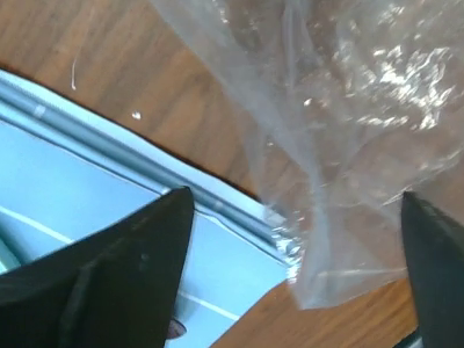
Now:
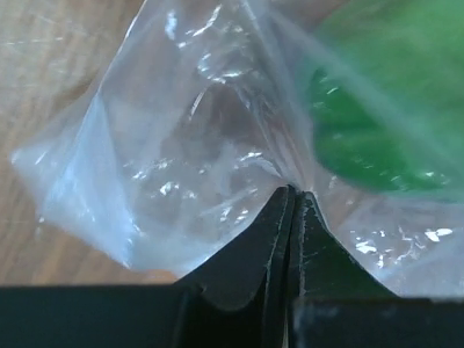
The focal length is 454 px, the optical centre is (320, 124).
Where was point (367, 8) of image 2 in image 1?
out of view
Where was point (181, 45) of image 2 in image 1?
out of view
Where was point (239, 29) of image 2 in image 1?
out of view
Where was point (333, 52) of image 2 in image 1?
out of view
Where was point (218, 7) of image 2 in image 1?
out of view
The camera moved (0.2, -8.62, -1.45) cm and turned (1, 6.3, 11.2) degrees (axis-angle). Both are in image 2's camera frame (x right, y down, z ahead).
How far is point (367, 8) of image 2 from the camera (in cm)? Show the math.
In image 1: out of view, so can't triangulate
Depth by eye ≈ 15.4 cm
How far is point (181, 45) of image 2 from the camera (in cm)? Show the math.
In image 1: out of view, so can't triangulate
Depth by eye ≈ 14.4 cm
